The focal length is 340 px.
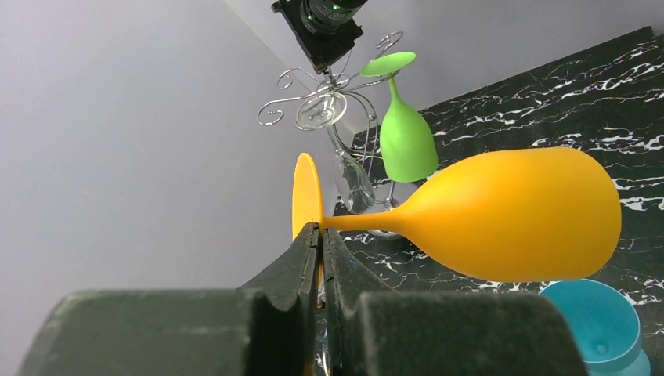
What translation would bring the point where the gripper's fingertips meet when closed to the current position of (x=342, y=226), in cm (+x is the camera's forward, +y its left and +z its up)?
(3.0, -1.1, -0.1)

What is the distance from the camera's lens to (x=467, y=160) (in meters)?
0.196

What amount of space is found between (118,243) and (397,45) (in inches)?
27.72

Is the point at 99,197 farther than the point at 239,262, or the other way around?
the point at 239,262

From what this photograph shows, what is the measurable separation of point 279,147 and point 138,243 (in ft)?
1.328

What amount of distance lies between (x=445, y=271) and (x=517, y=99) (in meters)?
0.416

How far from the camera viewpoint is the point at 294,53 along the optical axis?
2.907ft

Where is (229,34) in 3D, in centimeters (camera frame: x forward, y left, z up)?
(80.1, 22.8, 37.4)

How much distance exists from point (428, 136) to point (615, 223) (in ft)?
1.104

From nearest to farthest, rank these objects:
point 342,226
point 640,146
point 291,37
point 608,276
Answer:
point 342,226 < point 608,276 < point 640,146 < point 291,37

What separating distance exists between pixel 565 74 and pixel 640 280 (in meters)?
0.444

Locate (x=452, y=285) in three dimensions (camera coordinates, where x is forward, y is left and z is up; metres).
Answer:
(0.606, -0.229, -0.169)

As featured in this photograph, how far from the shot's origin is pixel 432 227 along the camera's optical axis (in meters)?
0.182

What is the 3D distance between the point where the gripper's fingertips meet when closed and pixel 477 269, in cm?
10.0

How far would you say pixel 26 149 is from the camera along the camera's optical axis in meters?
0.491

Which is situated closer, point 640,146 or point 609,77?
point 640,146

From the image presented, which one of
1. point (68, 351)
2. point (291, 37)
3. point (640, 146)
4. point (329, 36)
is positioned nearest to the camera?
point (68, 351)

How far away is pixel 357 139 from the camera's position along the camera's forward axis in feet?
3.499

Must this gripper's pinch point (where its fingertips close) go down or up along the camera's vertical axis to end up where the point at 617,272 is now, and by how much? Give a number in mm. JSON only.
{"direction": "down", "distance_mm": 95}

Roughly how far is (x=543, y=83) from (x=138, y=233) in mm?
855

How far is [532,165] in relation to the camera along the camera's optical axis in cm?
17.9

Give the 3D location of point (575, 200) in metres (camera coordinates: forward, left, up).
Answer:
(0.171, -0.128, -0.005)

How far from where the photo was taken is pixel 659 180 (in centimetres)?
48.6

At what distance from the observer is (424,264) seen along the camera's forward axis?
0.669 meters

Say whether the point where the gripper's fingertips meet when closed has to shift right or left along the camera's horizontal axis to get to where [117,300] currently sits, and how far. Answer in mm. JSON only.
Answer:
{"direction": "left", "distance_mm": 18}

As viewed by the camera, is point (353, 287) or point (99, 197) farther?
point (99, 197)

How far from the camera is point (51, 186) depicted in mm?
507
